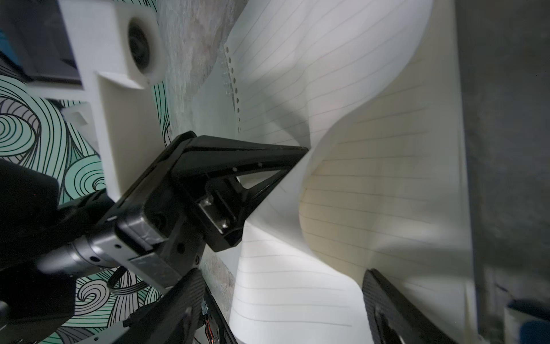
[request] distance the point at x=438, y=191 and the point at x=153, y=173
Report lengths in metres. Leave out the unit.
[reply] 0.151
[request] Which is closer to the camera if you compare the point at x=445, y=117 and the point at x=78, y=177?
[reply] point at x=445, y=117
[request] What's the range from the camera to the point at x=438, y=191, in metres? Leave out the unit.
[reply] 0.082
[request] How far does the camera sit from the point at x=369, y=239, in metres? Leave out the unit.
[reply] 0.110
